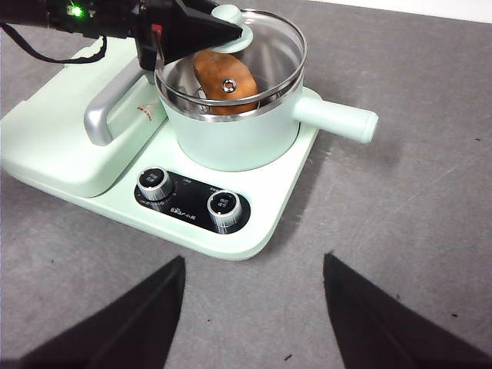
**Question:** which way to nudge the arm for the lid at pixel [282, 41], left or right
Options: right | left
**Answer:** right

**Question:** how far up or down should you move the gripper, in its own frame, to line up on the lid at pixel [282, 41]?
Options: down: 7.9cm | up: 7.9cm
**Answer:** up: 7.9cm

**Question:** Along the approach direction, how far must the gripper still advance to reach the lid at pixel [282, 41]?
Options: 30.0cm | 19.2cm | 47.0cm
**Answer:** 30.0cm

